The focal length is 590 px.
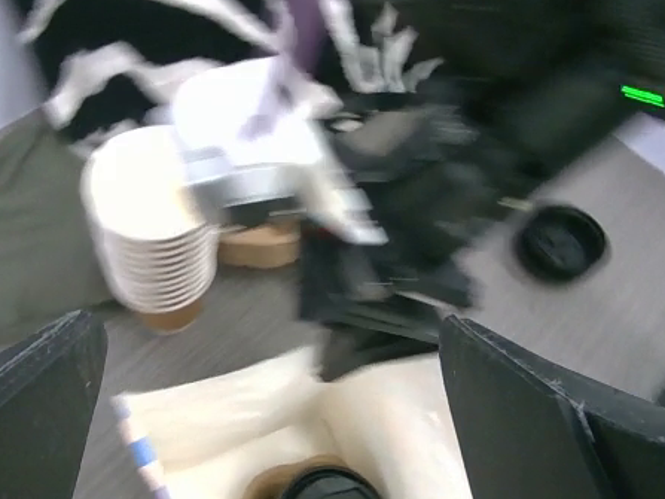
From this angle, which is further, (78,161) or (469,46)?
(78,161)

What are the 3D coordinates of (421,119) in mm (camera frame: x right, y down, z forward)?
(34, -50, 232)

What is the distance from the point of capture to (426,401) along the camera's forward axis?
44.1cm

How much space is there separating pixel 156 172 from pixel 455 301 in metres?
0.228

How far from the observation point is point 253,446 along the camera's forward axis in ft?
1.715

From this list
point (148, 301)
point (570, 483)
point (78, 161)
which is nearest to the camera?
point (570, 483)

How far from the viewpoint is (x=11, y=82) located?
2.007ft

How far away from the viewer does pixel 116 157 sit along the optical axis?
38.4cm

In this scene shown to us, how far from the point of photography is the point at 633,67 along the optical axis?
193mm

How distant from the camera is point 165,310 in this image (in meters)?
0.479

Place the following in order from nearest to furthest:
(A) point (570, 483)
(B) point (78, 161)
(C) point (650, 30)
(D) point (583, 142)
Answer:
1. (A) point (570, 483)
2. (C) point (650, 30)
3. (D) point (583, 142)
4. (B) point (78, 161)

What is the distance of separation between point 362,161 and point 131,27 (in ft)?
1.234

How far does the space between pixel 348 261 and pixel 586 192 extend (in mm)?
608

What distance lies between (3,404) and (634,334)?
2.234 feet

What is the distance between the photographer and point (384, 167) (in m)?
0.234

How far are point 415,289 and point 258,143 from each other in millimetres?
91

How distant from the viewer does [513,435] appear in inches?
4.21

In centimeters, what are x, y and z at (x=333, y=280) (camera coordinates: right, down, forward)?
(0.0, 1.2, 21.9)

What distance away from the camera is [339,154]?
23.5 centimetres

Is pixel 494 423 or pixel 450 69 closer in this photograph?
pixel 494 423

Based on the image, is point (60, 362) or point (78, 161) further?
point (78, 161)

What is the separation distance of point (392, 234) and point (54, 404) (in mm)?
149

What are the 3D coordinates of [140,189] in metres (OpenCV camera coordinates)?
(-0.127, -0.039, 0.378)
